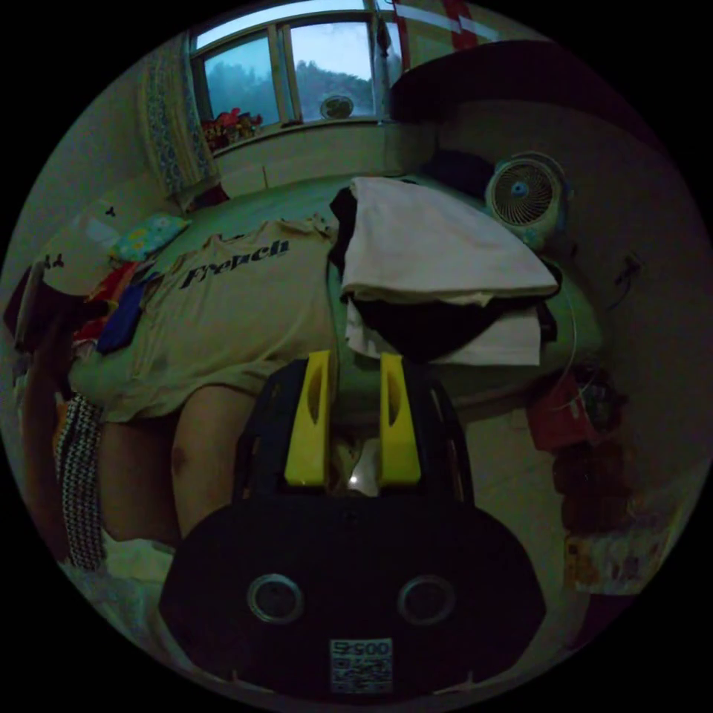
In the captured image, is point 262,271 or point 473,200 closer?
point 262,271

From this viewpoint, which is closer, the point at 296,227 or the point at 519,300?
the point at 519,300

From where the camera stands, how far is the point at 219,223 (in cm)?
110.3

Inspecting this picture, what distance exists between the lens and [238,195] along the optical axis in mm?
1656

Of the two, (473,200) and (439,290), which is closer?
(439,290)

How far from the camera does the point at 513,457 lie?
807 mm

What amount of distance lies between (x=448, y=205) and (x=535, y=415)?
109.7 centimetres

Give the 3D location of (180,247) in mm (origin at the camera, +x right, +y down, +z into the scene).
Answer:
(-1184, -774, 1003)

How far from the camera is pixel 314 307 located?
487 millimetres

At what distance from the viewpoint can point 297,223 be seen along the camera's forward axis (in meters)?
0.74

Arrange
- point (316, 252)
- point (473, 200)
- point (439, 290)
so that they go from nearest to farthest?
point (439, 290) → point (316, 252) → point (473, 200)

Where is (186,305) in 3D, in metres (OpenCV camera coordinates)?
(-0.600, -0.199, 0.591)

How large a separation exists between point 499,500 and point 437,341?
955 millimetres

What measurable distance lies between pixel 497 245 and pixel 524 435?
3.441 feet

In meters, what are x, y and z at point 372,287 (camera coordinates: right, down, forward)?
(0.026, -0.103, 0.278)

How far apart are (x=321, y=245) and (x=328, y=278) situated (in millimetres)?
184

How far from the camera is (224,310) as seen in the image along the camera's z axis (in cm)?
54.1

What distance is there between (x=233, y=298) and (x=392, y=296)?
1.663 ft

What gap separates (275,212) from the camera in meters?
1.03

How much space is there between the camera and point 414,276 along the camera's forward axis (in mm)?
284

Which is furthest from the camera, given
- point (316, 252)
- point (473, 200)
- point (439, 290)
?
point (473, 200)

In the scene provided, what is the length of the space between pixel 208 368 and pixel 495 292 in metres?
0.62

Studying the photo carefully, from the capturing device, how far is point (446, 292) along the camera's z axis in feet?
0.93
